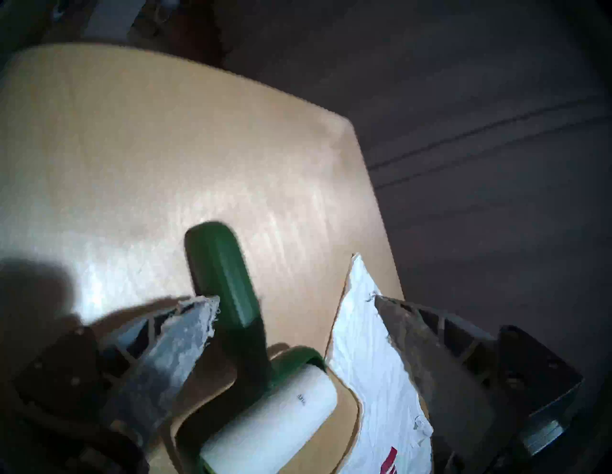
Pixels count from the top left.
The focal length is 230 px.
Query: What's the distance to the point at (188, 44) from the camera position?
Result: Approximately 105.0 centimetres
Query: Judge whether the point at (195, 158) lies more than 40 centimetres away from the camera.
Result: No
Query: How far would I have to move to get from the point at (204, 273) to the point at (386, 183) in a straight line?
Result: Approximately 97.6 centimetres
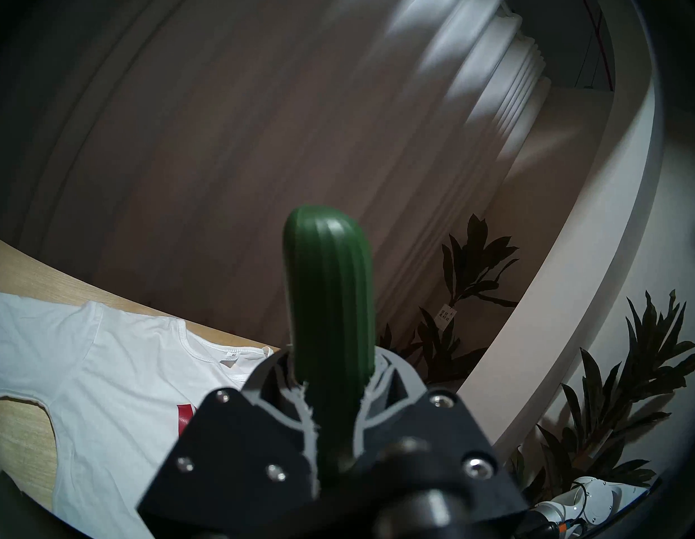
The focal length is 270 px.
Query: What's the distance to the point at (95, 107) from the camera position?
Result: Approximately 62.7 centimetres
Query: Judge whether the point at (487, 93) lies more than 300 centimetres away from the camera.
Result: No
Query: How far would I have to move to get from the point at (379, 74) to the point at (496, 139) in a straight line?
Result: Approximately 90.6 centimetres
